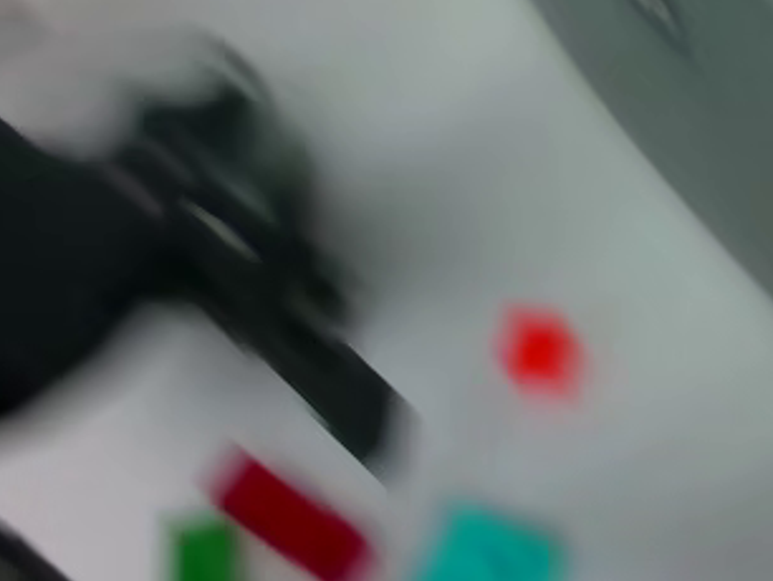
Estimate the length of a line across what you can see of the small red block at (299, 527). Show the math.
Physical size ~ 4.8 cm
Opposite edges: (222, 477), (364, 570)
Apparent size = sqrt((364 - 222)**2 + (570 - 477)**2) = 170 px
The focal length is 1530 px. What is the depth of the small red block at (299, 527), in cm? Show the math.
Depth = focal length * physical size / apparent size = 1530 * 4.8 / 170 = 43.2 cm
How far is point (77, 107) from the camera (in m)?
0.525
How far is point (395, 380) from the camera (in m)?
0.430
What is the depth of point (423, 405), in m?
0.423
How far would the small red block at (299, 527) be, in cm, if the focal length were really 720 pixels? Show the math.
Depth = focal length * physical size / apparent size = 720 * 4.8 / 170 = 20.3 cm
